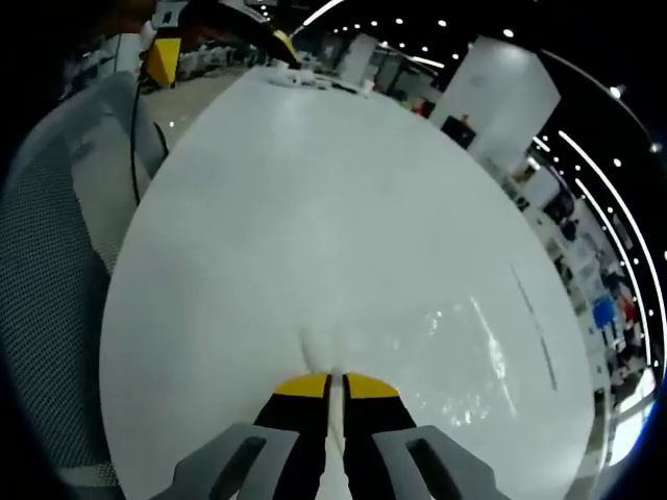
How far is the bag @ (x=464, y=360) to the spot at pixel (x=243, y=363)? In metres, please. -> About 0.199 m, straight-line.
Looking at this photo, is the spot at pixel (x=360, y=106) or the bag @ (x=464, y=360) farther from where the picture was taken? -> The spot at pixel (x=360, y=106) sits farther back.
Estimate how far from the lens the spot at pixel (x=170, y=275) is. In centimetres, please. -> The depth is 13.5 cm.
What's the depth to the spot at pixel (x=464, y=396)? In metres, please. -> Looks like 0.155 m.
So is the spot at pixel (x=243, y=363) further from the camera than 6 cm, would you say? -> yes
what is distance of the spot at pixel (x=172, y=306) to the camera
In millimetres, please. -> 124 mm or so.
